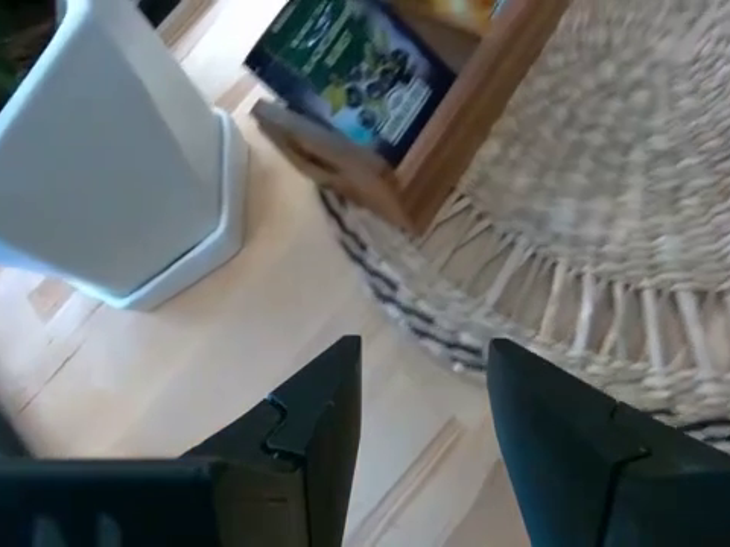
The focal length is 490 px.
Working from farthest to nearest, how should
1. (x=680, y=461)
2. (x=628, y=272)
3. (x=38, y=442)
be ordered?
(x=38, y=442) > (x=628, y=272) > (x=680, y=461)

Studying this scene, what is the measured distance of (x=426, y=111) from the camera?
8.82 inches

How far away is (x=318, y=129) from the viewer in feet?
0.620

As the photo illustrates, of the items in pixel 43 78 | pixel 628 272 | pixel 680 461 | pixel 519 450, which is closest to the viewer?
pixel 680 461

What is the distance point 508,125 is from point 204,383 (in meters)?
0.193

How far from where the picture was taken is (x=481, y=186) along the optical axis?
0.229 meters

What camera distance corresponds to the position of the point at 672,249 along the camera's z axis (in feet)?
0.660

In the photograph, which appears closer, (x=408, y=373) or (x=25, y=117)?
(x=25, y=117)

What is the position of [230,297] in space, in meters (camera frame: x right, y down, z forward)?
(-0.068, 0.012, 0.253)

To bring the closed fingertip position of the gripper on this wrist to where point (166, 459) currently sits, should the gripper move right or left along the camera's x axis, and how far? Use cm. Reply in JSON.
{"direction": "left", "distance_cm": 3.0}

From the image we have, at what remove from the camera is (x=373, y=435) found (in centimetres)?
21.7

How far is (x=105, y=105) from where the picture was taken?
0.651ft

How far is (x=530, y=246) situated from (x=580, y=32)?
0.374 feet

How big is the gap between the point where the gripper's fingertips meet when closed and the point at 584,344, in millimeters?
119

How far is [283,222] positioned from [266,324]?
5.4cm

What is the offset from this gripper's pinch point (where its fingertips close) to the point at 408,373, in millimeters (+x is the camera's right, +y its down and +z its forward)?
(4, 24, 111)

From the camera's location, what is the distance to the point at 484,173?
23.0cm

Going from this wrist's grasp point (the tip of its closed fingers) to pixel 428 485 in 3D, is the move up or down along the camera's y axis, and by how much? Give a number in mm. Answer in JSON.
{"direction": "down", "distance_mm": 69}

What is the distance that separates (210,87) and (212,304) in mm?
132

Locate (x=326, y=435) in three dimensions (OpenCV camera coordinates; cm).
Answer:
(-0.5, 2.3, 6.8)

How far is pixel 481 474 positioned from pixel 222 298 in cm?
15.0

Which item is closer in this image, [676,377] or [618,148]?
[676,377]

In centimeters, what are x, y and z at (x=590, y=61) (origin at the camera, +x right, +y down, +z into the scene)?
(10.9, -10.2, 23.2)

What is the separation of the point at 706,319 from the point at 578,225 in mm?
63

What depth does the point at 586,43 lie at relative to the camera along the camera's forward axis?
236mm

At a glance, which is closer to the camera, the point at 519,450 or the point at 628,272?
the point at 519,450

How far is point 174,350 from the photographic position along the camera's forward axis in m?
0.252
